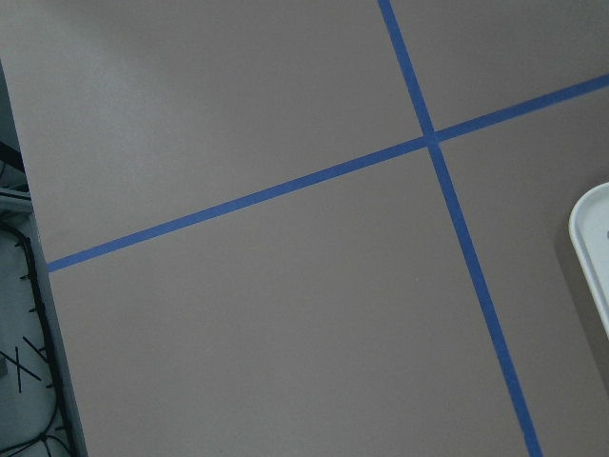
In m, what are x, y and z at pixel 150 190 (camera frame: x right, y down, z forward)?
(-0.149, -0.039, 0.428)

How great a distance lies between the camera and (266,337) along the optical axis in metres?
0.396

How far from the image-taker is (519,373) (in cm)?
35.4

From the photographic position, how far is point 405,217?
1.246 ft

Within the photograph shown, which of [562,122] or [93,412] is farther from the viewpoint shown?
[93,412]

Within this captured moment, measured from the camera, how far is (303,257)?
0.395 m

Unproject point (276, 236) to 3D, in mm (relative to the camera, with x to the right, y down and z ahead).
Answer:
(-26, 5, 401)

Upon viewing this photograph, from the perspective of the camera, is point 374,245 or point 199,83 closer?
point 374,245

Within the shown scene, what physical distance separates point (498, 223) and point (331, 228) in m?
0.138

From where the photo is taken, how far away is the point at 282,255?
0.399 m

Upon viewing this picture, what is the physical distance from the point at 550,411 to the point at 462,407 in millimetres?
66

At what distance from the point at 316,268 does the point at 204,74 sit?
215 mm

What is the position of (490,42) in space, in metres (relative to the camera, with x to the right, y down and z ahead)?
(0.158, -0.161, 0.377)

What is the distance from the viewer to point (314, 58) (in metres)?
0.406

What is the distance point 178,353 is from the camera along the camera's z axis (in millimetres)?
411

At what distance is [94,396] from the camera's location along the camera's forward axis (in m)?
0.424

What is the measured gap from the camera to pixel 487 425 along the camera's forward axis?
35.6 cm

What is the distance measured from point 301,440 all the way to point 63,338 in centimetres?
25.1

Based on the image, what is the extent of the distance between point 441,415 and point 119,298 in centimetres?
30.9

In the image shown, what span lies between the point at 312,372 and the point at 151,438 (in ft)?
0.544
